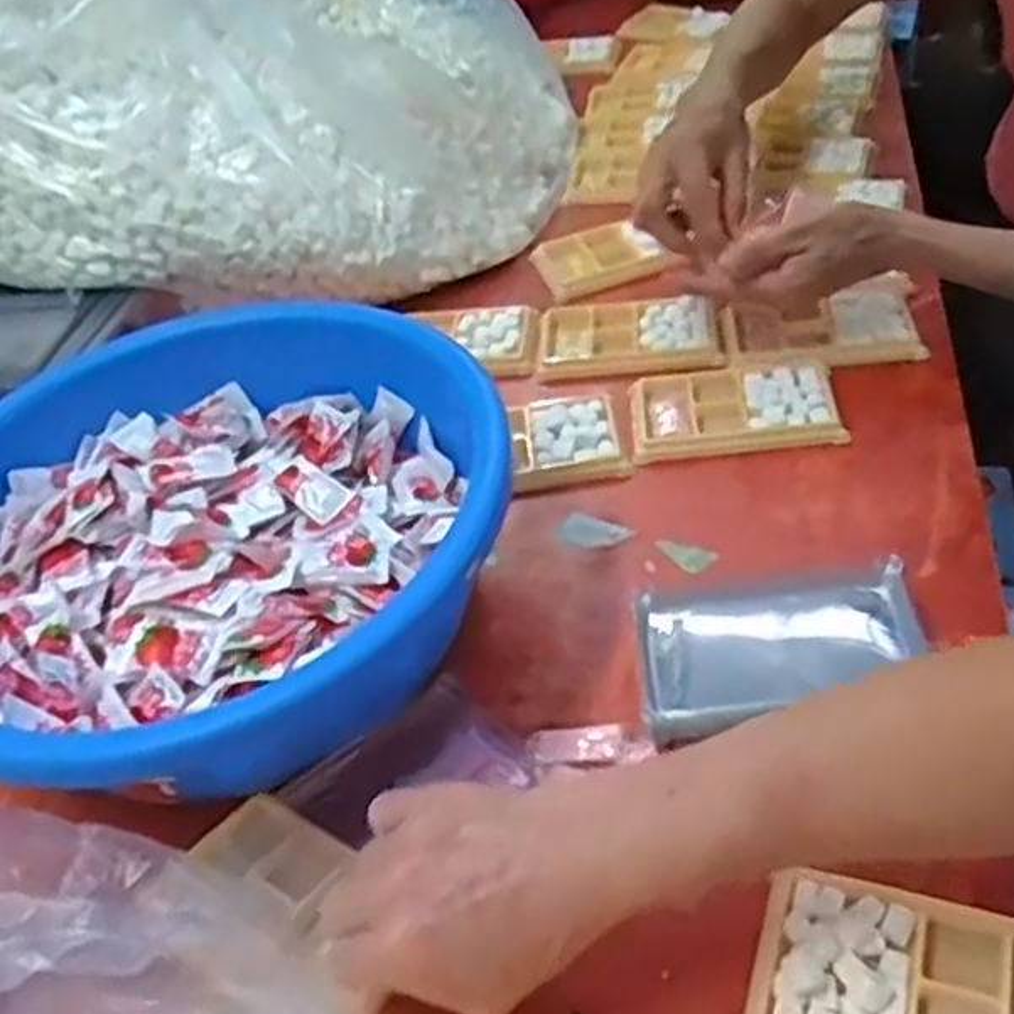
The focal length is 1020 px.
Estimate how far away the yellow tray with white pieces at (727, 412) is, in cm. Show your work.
Opposite edges: (631, 421), (835, 400)
Actual size ~ 13.7 cm
Size in pixels = sqrt((835 - 631)**2 + (421 - 400)**2) = 205 px
Distance from the camera = focal length * actual size / size in pixels = 1020 * 13.7 / 205 = 68.2 cm
